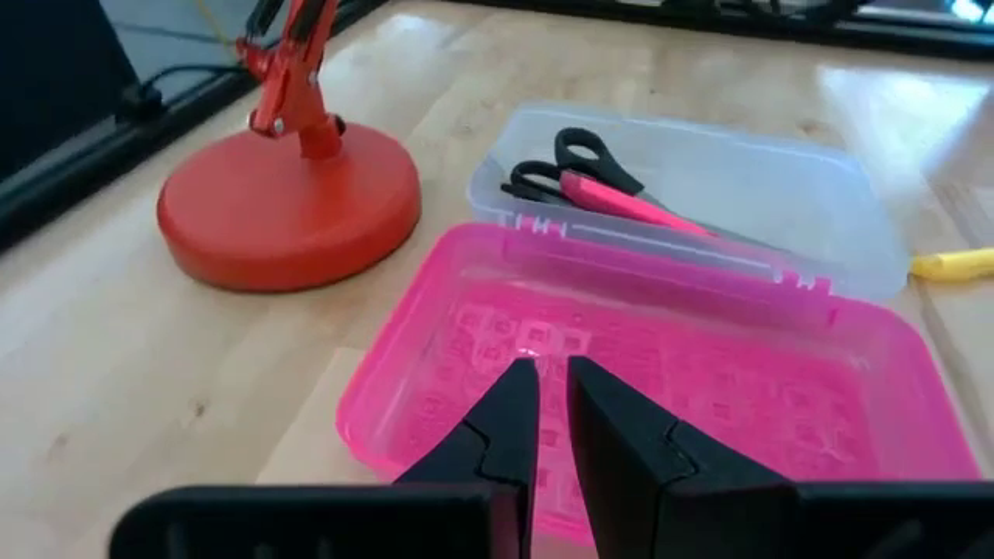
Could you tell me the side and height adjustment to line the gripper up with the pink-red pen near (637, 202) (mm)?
66 millimeters right; 2 millimeters up

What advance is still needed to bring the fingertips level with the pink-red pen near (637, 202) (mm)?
186 millimeters

